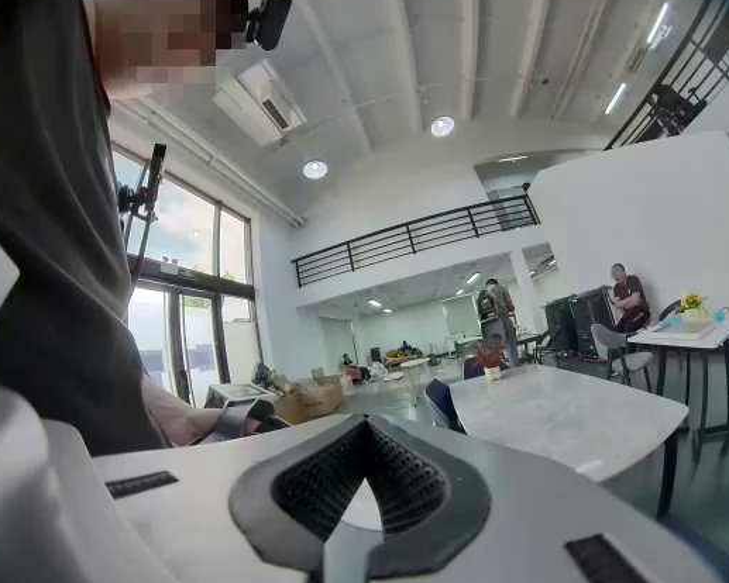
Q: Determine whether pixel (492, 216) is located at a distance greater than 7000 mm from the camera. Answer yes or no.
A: no
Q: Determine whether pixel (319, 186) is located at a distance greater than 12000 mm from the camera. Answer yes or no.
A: no
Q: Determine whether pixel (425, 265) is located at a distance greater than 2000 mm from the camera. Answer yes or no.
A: yes
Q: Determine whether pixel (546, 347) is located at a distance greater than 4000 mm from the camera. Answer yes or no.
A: no
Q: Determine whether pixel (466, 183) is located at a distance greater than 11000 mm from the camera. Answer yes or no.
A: no
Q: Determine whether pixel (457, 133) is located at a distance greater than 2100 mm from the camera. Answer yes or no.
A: yes
